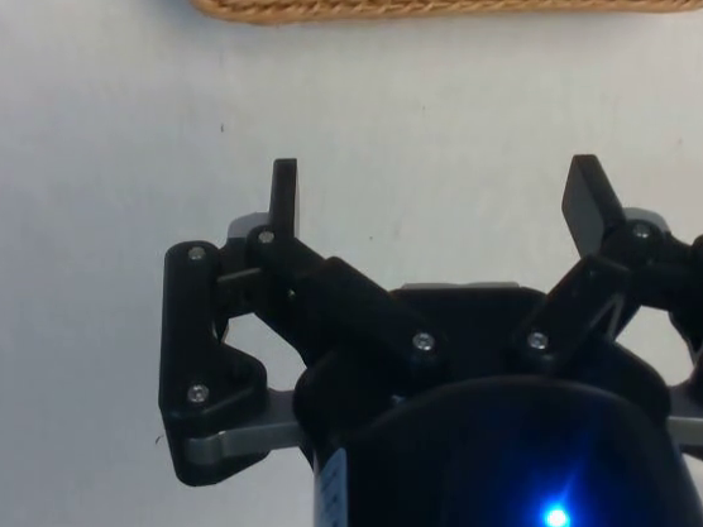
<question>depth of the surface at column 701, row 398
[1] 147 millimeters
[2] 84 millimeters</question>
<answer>[1] 147 millimeters</answer>
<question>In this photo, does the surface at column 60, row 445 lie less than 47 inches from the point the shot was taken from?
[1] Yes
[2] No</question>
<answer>[1] Yes</answer>
